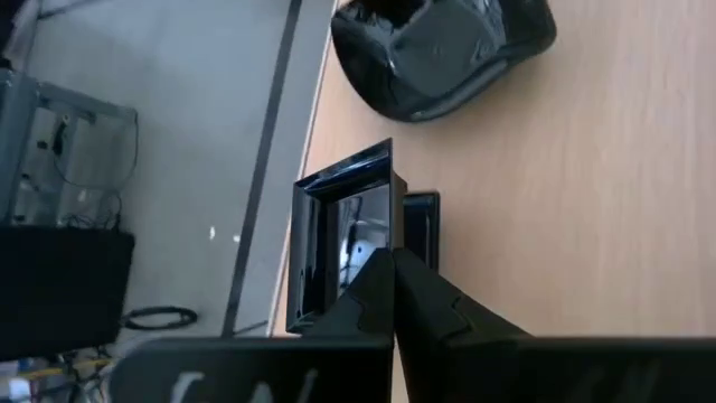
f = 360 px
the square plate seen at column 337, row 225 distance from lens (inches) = 5.9
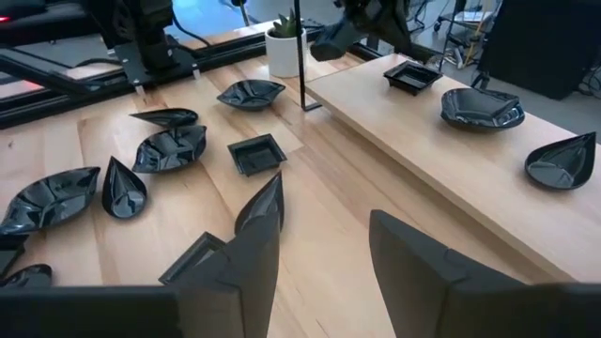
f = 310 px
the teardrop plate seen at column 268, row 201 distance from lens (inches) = 12.9
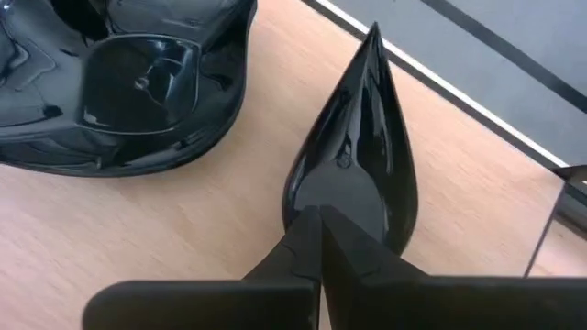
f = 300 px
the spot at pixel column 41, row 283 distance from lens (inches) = 4.6
